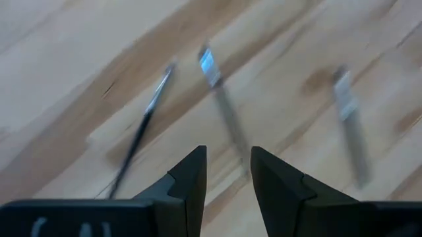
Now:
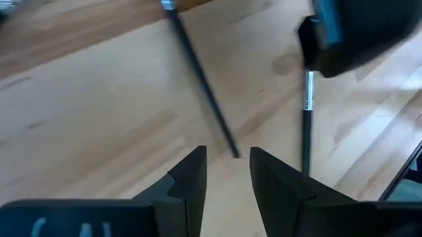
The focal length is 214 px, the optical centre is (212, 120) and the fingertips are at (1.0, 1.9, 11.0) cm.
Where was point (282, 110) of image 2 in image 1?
[319, 121]
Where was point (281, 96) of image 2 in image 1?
[315, 111]
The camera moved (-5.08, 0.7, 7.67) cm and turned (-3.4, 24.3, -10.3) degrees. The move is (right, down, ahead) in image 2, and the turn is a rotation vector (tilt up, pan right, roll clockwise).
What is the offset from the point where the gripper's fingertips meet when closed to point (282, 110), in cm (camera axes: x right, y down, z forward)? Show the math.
In image 1: (319, 121)
Lens distortion: small
Corrected for the turn = (319, 121) rotated by (3.4, -24.3, 10.3) degrees = (220, 118)
Shift in x = 220 − 282 = -62 px
Pixels from centre = 220 − 212 = 8 px
Depth = (focal length × move right − pixels from centre × move ahead) / shift = (214 × (-5.08) − 8 × 7.67) / (-62) = (-1087.12 − 61.36) / (-62) = -1148.48 / (-62) = 18.5 cm
Right of the camera = (x − centre x) × depth / focal length = (282 − 212) × 18.5 / 214 = 6.1 cm
Down from the camera = (y − centre y) × depth / focal length = (110 − 120) × 18.5 / 214 = -0.9 cm
From the fingertips = (right, down, depth) − fingertips = (6.1, -0.9, 18.5) − (1.0, 1.9, 11.0) = (5.1, -2.8, 7.5) cm
Is that point where the fingertips would close? no
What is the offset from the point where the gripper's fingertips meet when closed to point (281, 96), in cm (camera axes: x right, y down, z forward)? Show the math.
In image 1: (315, 111)
Lens distortion: small
Corrected for the turn = (315, 111) rotated by (3.4, -24.3, 10.3) degrees = (219, 109)
Shift in x = 219 − 281 = -62 px
Pixels from centre = 219 − 212 = 7 px
Depth = (focal length × move right − pixels from centre × move ahead) / shift = (214 × (-5.08) − 7 × 7.67) / (-62) = (-1087.12 − 53.69) / (-62) = -1140.81 / (-62) = 18.4 cm
Right of the camera = (x − centre x) × depth / focal length = (281 − 212) × 18.4 / 214 = 5.9 cm
Down from the camera = (y − centre y) × depth / focal length = (96 − 120) × 18.4 / 214 = -2.1 cm
From the fingertips = (right, down, depth) − fingertips = (5.9, -2.1, 18.4) − (1.0, 1.9, 11.0) = (4.9, -4.0, 7.4) cm
Is that point where the fingertips would close? no
